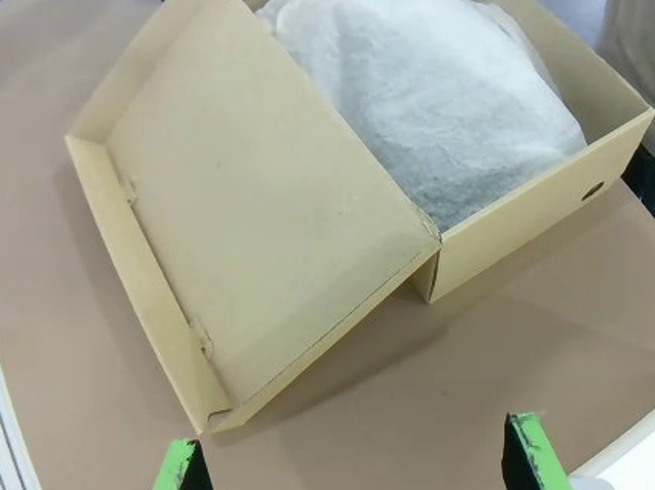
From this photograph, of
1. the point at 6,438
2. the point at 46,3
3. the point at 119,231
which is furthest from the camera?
the point at 46,3

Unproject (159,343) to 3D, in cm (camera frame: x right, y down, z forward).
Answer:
(-13.0, 7.4, 41.1)

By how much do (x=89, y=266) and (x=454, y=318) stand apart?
1.092 ft

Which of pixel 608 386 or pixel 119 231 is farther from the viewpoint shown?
pixel 119 231

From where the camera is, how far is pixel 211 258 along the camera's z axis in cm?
44.3

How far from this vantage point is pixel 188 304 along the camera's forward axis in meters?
0.464

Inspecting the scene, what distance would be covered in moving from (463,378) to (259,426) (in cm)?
16.3

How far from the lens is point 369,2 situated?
1.590ft

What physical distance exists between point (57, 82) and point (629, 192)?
25.46 inches

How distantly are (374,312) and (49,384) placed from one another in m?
0.295

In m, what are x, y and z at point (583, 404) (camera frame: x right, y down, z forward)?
(0.199, 0.123, 0.391)

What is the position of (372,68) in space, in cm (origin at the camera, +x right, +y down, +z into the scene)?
(3.6, -14.8, 45.1)

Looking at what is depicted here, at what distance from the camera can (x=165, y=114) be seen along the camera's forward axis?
1.582 ft

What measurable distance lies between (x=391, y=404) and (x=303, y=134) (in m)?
0.212

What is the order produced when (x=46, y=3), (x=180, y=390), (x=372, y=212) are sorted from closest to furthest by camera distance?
1. (x=372, y=212)
2. (x=180, y=390)
3. (x=46, y=3)

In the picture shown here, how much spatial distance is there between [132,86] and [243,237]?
0.215m

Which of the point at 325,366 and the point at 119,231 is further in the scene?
the point at 119,231

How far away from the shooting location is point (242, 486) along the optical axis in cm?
39.6

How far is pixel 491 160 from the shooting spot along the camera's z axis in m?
0.409

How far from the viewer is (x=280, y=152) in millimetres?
407

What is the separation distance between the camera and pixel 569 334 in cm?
41.7

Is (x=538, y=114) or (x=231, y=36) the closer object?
(x=538, y=114)

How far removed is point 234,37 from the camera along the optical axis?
0.438 meters
